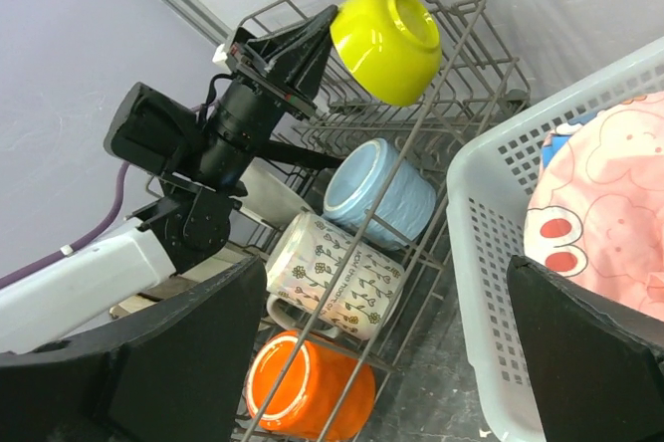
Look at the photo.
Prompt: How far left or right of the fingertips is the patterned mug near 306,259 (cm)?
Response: left: 7 centimeters

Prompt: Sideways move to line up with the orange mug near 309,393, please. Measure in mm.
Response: left: 64 millimeters

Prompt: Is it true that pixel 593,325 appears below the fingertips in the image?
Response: yes

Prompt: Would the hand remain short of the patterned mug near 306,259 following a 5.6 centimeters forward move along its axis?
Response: yes

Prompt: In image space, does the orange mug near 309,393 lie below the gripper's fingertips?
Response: yes

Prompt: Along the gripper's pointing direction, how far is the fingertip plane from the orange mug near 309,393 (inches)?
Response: 1 inch

